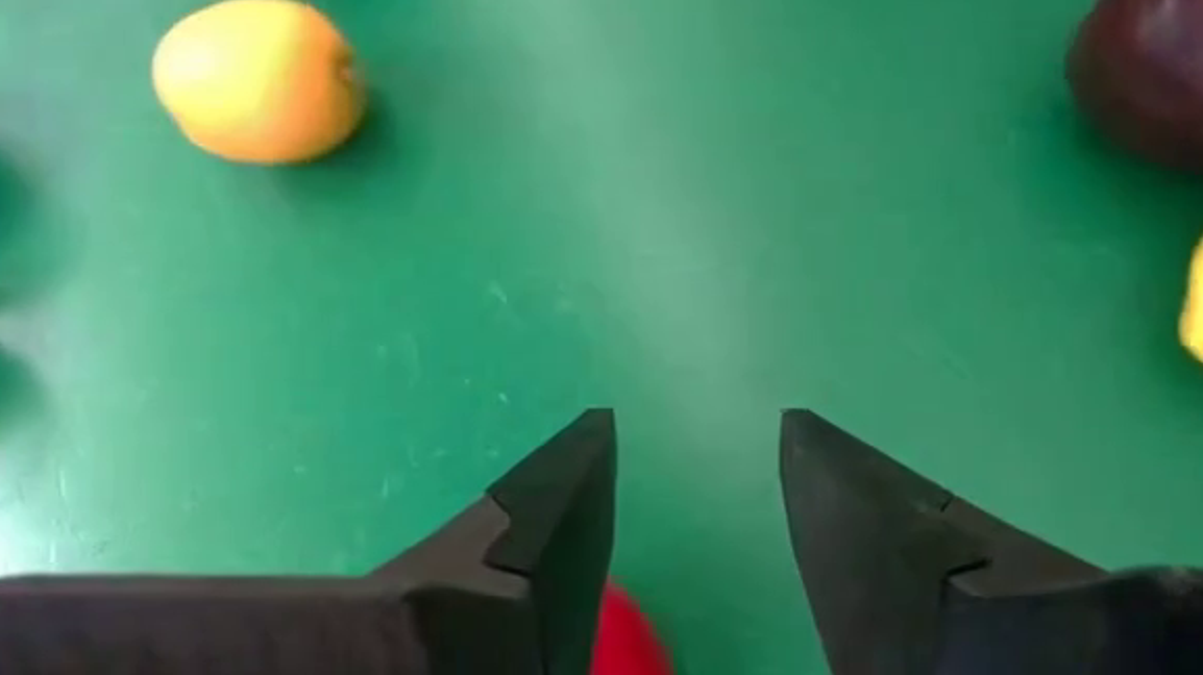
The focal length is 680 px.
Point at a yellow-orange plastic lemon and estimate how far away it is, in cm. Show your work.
Position in the image: (257, 88)
Edges: (167, 111), (352, 53)
Span in the image = sqrt((352 - 167)^2 + (111 - 53)^2) = 194 px
Actual span: about 6.8 cm
Distance = focal length * actual span / span in the image = 680 * 6.8 / 194 = 23.8 cm
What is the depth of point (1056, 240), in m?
0.206
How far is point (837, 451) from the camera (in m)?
0.088
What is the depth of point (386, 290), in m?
0.243
